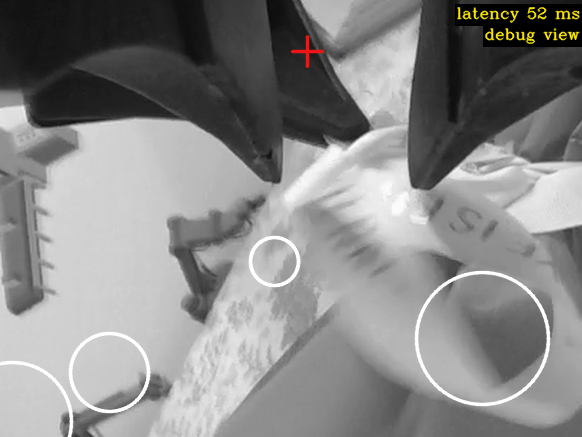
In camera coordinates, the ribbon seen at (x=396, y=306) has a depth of 5.9 inches.
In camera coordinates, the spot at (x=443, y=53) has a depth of 3.7 inches.
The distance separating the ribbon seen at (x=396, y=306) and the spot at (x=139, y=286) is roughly 26.4 inches.
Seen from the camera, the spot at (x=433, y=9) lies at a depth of 4.1 inches.
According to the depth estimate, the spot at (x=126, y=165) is 30.1 inches from the camera.
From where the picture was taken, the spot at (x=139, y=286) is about 30.5 inches away.
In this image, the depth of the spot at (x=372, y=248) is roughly 6.2 inches.
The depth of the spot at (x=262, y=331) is 19.8 inches.
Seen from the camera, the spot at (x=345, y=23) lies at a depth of 32.6 inches.
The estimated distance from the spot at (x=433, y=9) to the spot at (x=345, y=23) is 30.2 inches.
